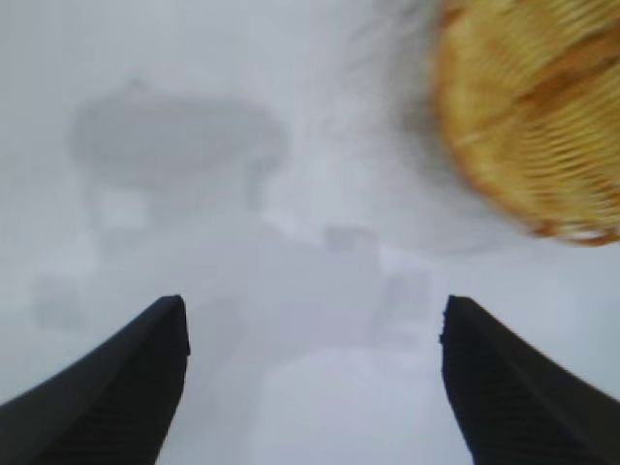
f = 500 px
[request] How far from the camera would you say pixel 209,214 is? Measure in cm. No need to be exact.
[reply] 22
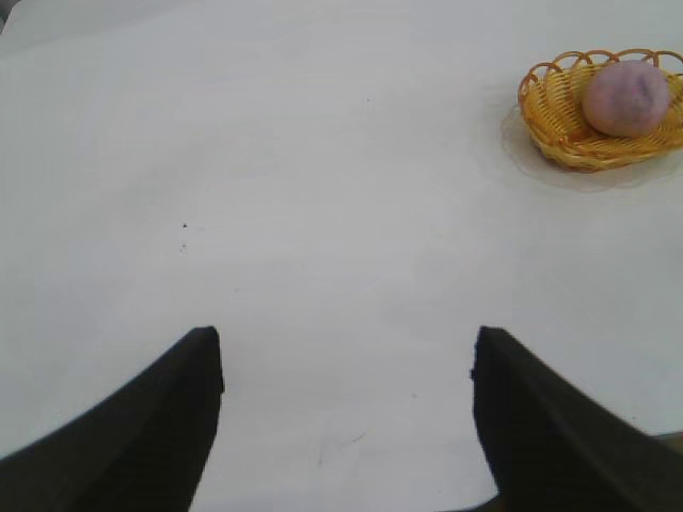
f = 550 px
[request] How far from the camera would you say pixel 240,281 is? Measure in cm. No need to be exact.
[reply] 40
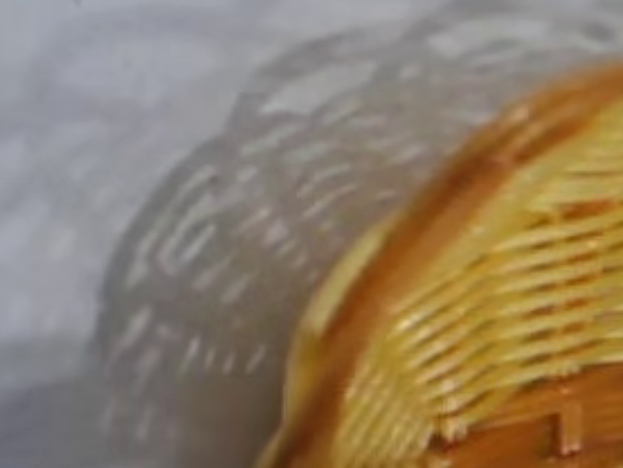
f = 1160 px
[request] How far from the camera would you say pixel 457,84 is? Measure in cm. No need to be exact.
[reply] 18
